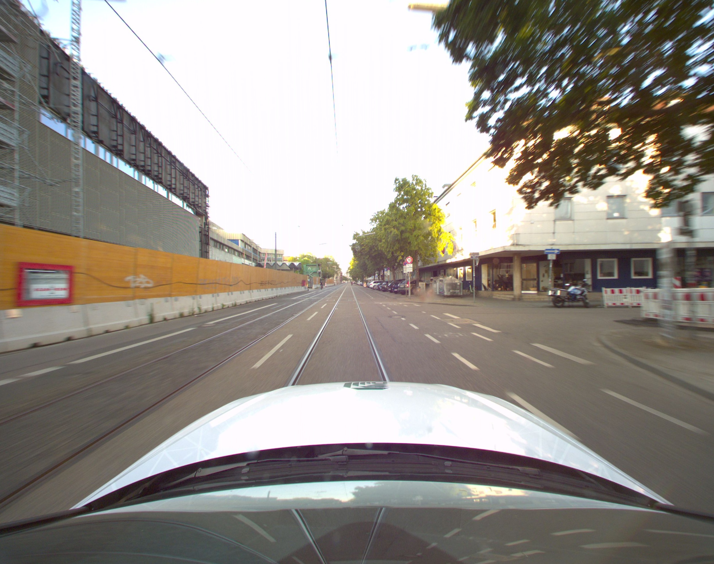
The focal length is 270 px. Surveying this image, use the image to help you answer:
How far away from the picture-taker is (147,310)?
1087 cm

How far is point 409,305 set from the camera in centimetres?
1680

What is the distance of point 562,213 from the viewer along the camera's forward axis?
17.5 m

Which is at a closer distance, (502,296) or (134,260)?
(134,260)

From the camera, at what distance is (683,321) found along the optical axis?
8.82m

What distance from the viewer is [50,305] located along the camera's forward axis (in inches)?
291

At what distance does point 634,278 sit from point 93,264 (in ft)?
90.2

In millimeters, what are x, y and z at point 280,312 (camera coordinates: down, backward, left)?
(1635, -13607, 4144)

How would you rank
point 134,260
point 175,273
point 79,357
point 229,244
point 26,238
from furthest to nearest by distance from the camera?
point 229,244 → point 175,273 → point 134,260 → point 26,238 → point 79,357

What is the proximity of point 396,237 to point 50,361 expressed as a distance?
799 inches

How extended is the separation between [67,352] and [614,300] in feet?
72.5

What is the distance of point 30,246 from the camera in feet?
22.7

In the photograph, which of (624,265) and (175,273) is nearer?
(175,273)

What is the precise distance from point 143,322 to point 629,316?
19417 millimetres

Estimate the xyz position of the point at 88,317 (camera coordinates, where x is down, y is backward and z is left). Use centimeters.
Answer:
(116, -837, 855)

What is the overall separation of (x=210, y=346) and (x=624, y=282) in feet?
76.4

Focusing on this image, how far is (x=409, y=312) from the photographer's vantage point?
12.8 metres

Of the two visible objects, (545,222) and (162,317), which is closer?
(162,317)

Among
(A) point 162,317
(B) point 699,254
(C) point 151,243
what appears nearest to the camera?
(A) point 162,317

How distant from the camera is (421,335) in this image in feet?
24.7

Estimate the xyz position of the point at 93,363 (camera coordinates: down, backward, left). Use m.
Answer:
(1.63, -5.30, 5.33)

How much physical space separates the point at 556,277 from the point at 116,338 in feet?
81.7

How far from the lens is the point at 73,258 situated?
7951mm
